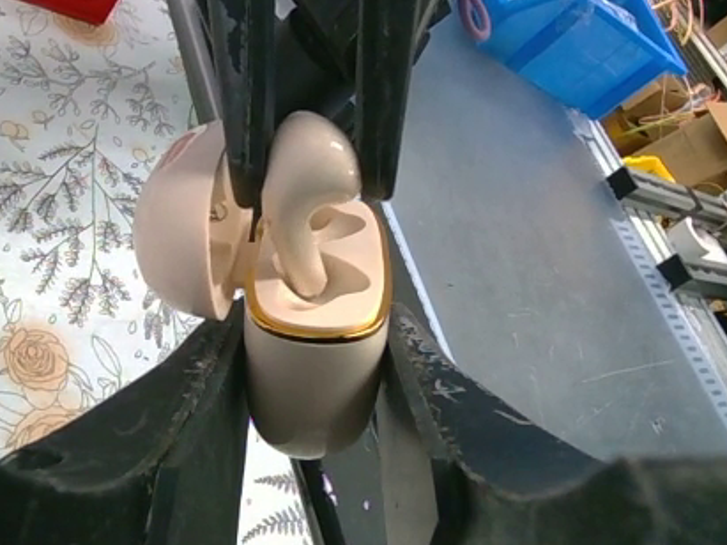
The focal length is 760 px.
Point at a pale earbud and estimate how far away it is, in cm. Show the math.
Pixel: (315, 167)
Opposite edges: (282, 271), (331, 122)
Apparent size = √((331 − 282)² + (271 − 122)²) = 157 px
Physical size ≈ 2.3 cm
Depth = focal length × physical size ÷ apparent size = 760 × 2.3 ÷ 157 = 11.1 cm
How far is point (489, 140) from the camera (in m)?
0.688
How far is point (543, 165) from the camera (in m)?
0.734
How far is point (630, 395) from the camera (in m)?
0.581
